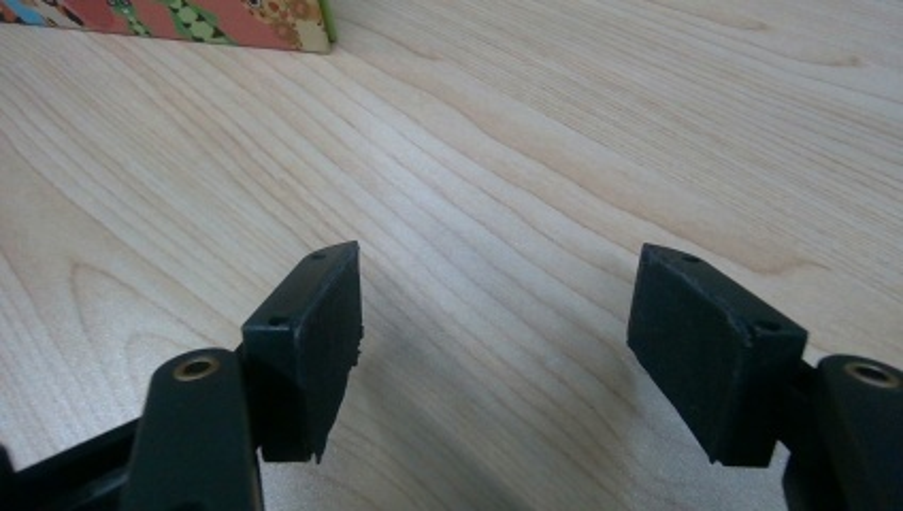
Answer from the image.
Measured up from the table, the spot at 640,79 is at 0 centimetres.
